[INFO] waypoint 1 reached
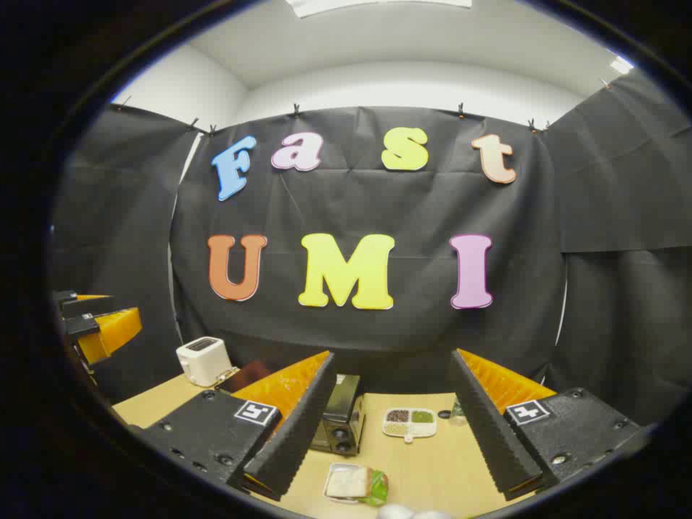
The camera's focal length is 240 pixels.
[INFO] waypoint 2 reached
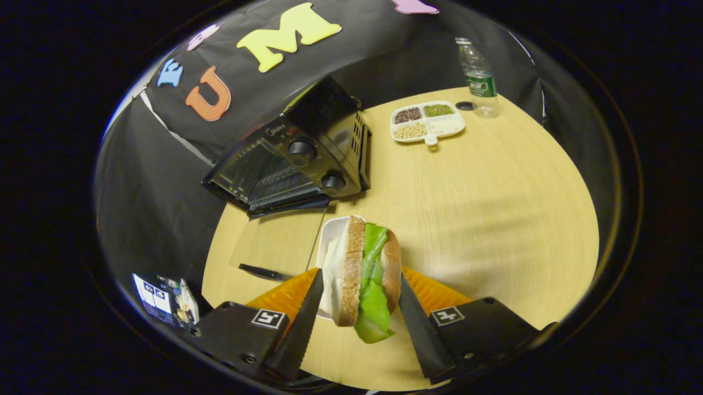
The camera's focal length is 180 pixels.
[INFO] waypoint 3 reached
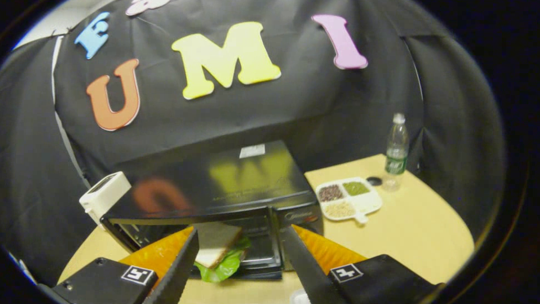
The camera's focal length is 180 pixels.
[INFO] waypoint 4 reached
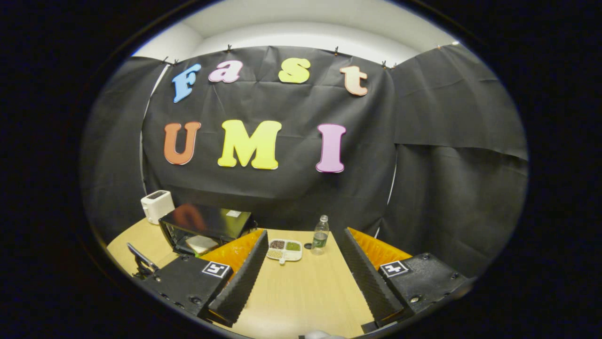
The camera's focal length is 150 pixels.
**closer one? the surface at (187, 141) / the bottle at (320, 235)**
the bottle at (320, 235)

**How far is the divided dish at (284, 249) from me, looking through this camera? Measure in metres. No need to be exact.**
0.57 meters

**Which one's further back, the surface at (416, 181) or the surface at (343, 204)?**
the surface at (343, 204)

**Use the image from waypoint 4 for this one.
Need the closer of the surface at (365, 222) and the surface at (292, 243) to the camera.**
the surface at (292, 243)

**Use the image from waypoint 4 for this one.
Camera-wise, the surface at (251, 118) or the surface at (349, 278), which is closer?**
the surface at (349, 278)

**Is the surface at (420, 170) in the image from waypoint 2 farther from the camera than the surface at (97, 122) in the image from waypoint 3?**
no

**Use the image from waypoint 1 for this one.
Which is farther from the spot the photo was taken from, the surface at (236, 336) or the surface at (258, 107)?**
the surface at (258, 107)

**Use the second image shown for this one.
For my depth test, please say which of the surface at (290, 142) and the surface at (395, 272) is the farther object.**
the surface at (290, 142)

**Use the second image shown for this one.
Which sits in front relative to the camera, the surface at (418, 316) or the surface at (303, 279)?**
the surface at (418, 316)

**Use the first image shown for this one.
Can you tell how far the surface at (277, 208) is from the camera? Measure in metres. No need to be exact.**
0.87 meters

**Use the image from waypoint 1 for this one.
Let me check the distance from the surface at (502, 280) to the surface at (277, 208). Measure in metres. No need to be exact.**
0.90 meters

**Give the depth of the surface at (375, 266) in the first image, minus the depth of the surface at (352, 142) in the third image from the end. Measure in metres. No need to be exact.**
0.50 meters

